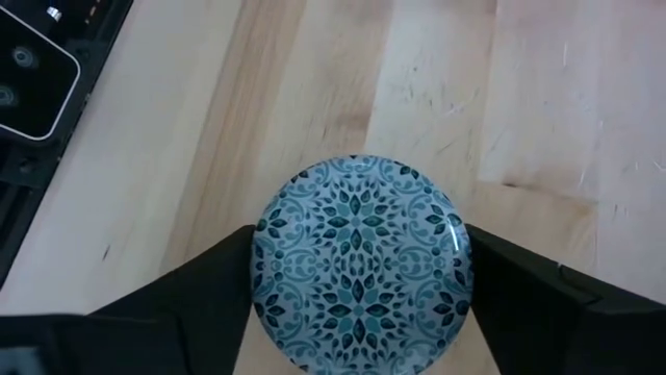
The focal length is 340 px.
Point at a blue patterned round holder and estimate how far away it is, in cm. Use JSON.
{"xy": [358, 276], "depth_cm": 8.7}
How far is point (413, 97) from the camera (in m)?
0.14
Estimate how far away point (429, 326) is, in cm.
8.2
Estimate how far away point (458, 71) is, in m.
0.14
